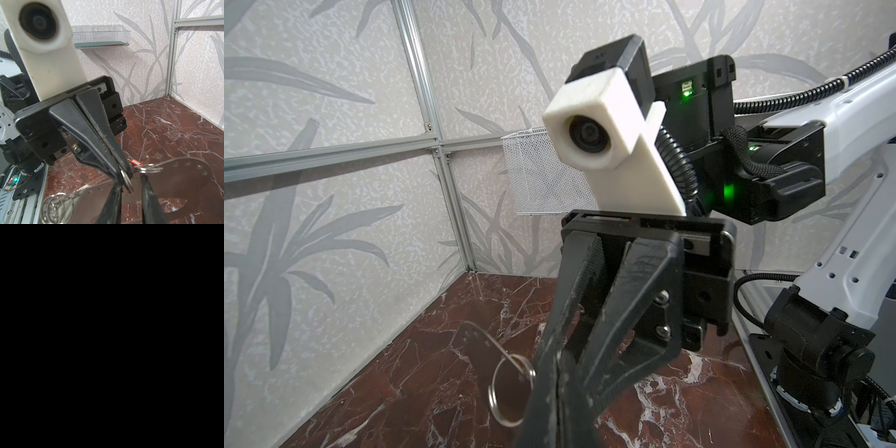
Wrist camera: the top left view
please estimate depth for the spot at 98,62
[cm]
69.1
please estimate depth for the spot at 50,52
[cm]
11.7
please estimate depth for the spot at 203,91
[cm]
58.3
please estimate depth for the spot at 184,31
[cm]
61.8
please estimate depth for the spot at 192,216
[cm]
28.4
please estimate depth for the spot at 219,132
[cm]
47.8
